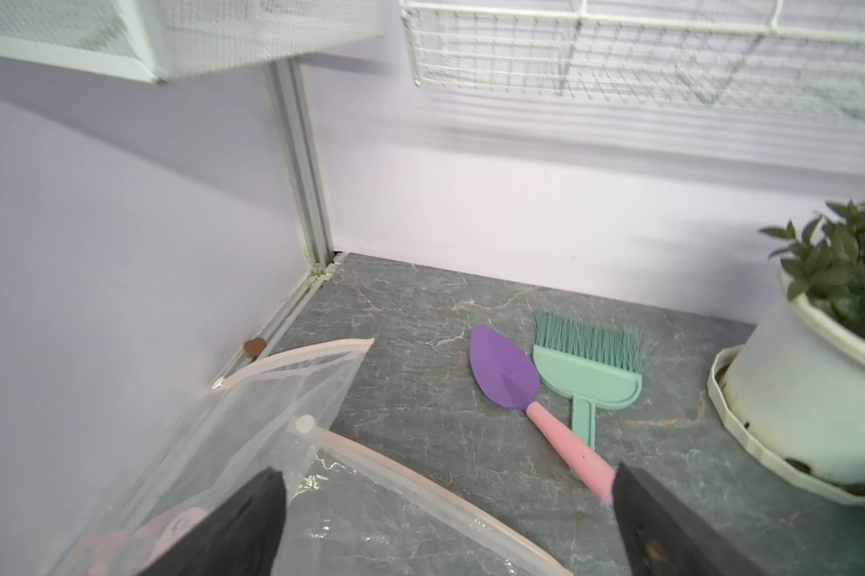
Operator: How much further along its pointing direction must the tool tip go to reach the level of the basket @ (x=826, y=57)?
A) 0.189 m B) 0.295 m
Robot: A
Operator: lateral offset of the basket @ (x=826, y=57) from the gripper fingers?
A) 0.238 m to the left B) 0.238 m to the right
Robot: B
Operator: Determine the vertical component, in the gripper camera image, of the basket @ (x=826, y=57)'s offset from the gripper's pointing line.
A) 0.116 m down B) 0.116 m up
Robot: B
